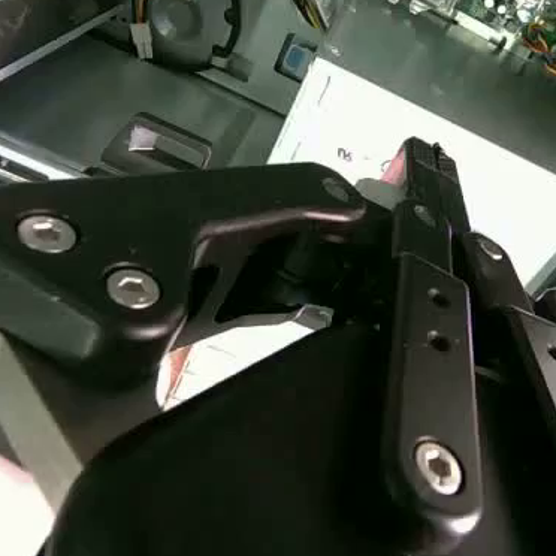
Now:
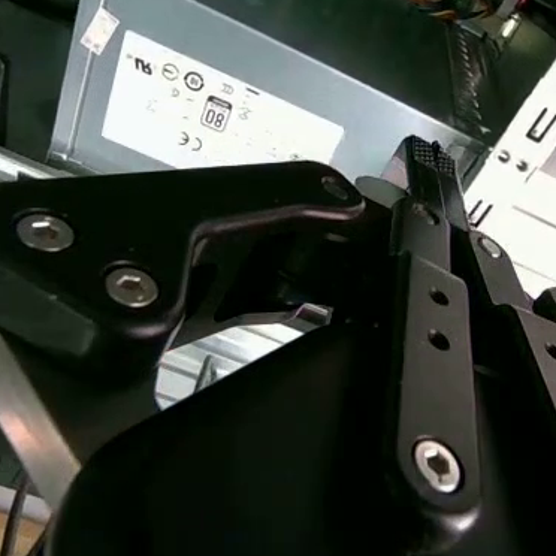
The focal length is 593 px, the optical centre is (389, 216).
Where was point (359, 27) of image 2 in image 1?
[512, 105]
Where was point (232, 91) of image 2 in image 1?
hidden
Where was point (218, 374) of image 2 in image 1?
hidden
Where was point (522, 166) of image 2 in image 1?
out of view
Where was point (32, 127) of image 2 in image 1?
hidden
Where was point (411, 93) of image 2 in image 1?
out of view
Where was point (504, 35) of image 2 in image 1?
out of view
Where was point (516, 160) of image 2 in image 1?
out of view
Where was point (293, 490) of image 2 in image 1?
on the gripper
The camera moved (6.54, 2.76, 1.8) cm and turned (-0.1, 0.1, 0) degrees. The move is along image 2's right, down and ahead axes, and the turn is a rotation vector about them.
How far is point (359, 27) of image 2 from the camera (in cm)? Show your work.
In image 1: (512, 105)
Lens distortion: small
Without the rotation = (512, 105) rotated by (0.1, -0.1, 0) degrees = (511, 104)
Disparity in x = 511 − 359 = 152 px
Pixels from centre = 511 − 389 = 122 px
Depth = (focal length × move right − pixels from centre × move ahead) ÷ disparity = (593 × 6.54 − 122 × 1.8) ÷ 152 = (3878.22 − 219.6) ÷ 152 = 3658.62 ÷ 152 = 24.1 cm
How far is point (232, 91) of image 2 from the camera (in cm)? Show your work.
In image 1: hidden, so can't triangulate
Depth by eye ≈ 20.0 cm
